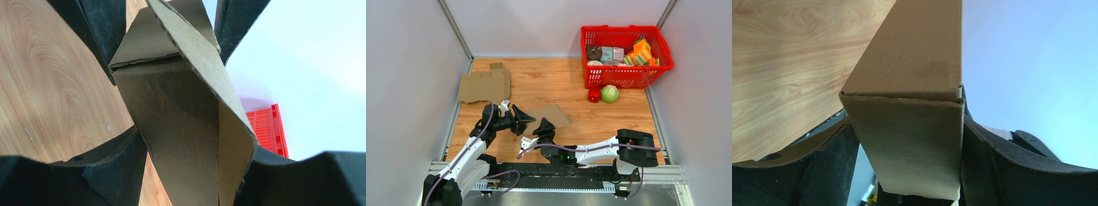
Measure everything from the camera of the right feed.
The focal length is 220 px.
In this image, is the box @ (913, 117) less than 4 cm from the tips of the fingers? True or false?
false

